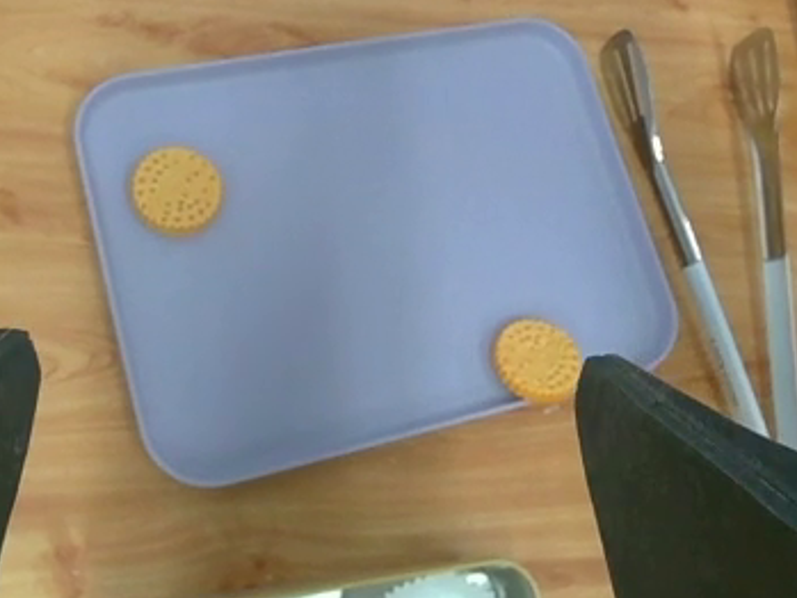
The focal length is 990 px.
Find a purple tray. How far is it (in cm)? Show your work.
Pixel: (428, 220)
Edge pixels: (321, 47), (423, 430)
Size in the image = √((423 − 321)² + (430 − 47)²) = 396 px
Actual size ≈ 22.2 cm
Distance = focal length × actual size ÷ size in the image = 990 × 22.2 ÷ 396 = 55.5 cm
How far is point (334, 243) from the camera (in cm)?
53.4
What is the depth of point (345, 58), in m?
0.57
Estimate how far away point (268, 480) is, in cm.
49.3
